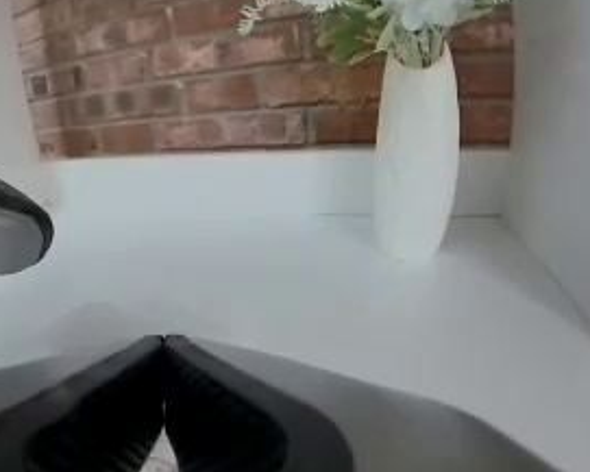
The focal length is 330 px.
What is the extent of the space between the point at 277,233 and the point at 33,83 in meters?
0.54

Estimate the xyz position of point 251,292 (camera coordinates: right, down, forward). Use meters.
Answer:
(-0.037, 0.051, 0.298)

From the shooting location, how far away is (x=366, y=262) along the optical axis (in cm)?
34.4

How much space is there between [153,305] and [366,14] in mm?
291

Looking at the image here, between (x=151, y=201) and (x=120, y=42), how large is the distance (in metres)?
0.27

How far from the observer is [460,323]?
268 mm

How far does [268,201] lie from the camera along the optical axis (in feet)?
1.44

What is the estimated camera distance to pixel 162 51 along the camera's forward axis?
1.379 feet

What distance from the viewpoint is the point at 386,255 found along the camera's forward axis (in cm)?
35.3

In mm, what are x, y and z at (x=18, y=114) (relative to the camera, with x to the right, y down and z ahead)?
(-438, -194, 380)

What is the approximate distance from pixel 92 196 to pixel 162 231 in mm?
179

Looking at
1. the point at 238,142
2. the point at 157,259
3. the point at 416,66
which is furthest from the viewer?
the point at 238,142

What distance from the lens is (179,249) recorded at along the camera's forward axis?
36.1 centimetres

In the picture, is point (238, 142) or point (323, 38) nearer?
point (323, 38)

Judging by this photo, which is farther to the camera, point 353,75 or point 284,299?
point 353,75

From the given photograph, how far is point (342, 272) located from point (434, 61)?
0.20 m

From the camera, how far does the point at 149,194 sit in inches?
17.74

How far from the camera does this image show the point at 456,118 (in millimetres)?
284

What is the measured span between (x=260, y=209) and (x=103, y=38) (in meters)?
0.38

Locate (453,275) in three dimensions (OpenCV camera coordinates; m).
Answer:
(0.149, 0.038, 0.323)

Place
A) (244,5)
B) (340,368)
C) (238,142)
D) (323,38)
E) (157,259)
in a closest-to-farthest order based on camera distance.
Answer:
(340,368)
(323,38)
(157,259)
(244,5)
(238,142)

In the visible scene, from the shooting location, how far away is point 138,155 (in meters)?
0.43

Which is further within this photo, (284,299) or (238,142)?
(238,142)
